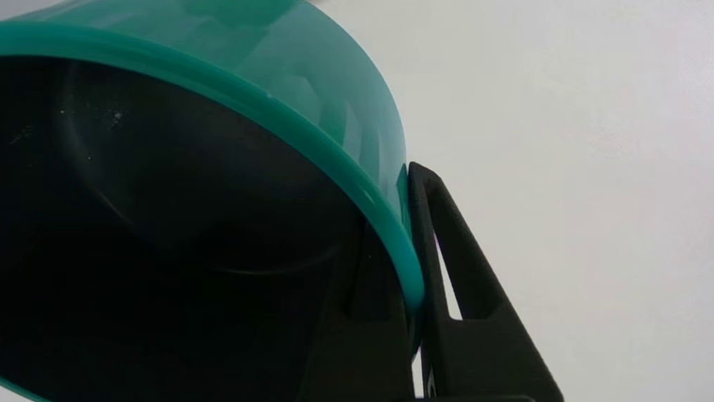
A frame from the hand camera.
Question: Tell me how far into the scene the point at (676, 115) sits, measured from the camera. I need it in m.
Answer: 0.220 m.

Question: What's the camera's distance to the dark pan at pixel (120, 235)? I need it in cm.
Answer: 15.7 cm.

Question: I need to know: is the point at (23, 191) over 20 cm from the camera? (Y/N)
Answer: N.

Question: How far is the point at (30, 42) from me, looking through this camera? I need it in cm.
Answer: 6.6 cm.

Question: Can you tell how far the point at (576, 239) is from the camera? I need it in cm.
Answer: 25.0 cm.

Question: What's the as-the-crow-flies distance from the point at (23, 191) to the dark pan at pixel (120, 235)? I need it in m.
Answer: 0.034 m.

